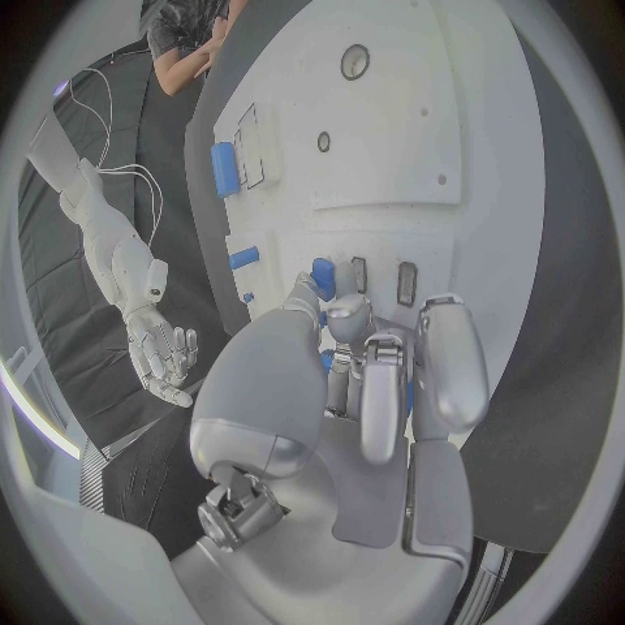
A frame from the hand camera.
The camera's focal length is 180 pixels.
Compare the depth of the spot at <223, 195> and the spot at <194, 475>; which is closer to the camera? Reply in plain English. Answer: Of the spot at <223, 195> and the spot at <194, 475>, the shallower in depth is the spot at <223, 195>.
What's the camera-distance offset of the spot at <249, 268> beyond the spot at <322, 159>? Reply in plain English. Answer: The depth offset of the spot at <249, 268> relative to the spot at <322, 159> is 13.2 cm.
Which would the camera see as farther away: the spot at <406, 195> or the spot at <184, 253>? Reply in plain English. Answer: Between the spot at <406, 195> and the spot at <184, 253>, the object deeper in the scene is the spot at <184, 253>.
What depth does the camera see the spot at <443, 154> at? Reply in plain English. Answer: The distance between the lens and the spot at <443, 154> is 6.2 cm.
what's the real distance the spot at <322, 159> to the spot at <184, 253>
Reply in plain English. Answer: The straight-line distance between the spot at <322, 159> and the spot at <184, 253> is 97.1 cm.
